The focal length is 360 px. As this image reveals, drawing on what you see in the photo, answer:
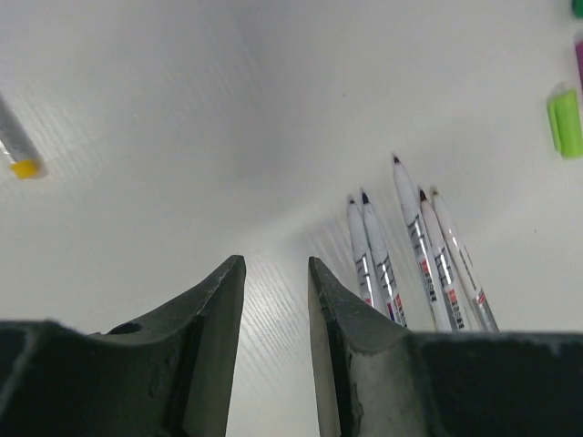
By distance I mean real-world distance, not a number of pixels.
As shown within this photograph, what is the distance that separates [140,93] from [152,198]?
55 millimetres

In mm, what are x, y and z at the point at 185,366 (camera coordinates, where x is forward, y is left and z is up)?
(68, 20, -28)

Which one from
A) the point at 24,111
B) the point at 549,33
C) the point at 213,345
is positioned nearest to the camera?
the point at 213,345

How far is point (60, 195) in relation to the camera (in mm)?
188

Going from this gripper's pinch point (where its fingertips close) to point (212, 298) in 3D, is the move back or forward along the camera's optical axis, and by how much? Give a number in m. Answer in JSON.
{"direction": "back", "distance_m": 0.053}

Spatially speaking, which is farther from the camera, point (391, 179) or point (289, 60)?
point (391, 179)

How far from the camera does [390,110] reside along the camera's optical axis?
208 millimetres

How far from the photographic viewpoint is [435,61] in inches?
8.12

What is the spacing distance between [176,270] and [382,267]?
0.123m

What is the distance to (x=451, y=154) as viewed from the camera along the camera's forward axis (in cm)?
21.9

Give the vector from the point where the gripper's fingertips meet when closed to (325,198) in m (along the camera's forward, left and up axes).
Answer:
(0.062, -0.020, 0.032)

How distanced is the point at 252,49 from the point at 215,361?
0.526ft

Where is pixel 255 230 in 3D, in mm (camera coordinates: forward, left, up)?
(208, 20, -6)

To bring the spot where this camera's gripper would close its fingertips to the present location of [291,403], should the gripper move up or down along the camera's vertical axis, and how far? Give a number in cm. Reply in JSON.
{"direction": "down", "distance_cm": 10.1}

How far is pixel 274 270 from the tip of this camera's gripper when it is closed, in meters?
0.067

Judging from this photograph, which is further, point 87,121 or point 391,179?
point 391,179

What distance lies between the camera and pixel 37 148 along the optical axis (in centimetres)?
18.2

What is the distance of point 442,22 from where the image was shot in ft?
0.665

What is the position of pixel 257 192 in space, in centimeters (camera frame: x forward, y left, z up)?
(20.4, 1.9, 1.6)

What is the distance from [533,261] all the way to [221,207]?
213mm

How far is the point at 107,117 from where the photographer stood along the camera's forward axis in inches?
7.28

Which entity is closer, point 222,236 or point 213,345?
point 213,345

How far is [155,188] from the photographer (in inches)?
7.68

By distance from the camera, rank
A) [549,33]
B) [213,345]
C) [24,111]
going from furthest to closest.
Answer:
[549,33] → [24,111] → [213,345]

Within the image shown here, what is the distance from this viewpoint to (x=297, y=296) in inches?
8.64

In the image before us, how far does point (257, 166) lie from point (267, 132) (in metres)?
0.020
